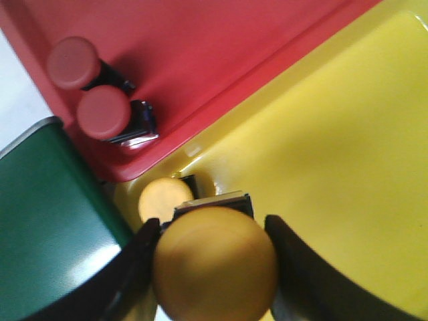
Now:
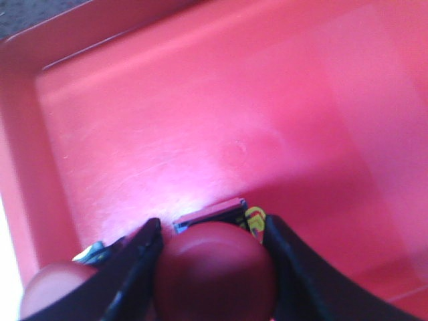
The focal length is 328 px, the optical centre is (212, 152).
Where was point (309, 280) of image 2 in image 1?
on the gripper
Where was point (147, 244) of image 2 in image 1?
on the gripper
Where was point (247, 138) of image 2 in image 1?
out of view
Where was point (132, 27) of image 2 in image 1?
out of view
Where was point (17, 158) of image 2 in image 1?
[19, 31]
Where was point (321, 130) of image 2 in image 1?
out of view
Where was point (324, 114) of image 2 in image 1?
out of view
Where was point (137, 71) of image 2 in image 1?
out of view
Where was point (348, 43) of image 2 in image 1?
out of view
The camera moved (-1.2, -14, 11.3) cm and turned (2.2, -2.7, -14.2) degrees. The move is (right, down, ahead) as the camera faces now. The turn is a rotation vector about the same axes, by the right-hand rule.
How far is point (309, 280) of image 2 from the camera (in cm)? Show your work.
In image 1: it moves with the camera, so can't triangulate
Depth by eye ≈ 7.5 cm
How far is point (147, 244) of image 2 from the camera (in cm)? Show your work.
In image 1: it moves with the camera, so can't triangulate
Depth by eye ≈ 9.4 cm
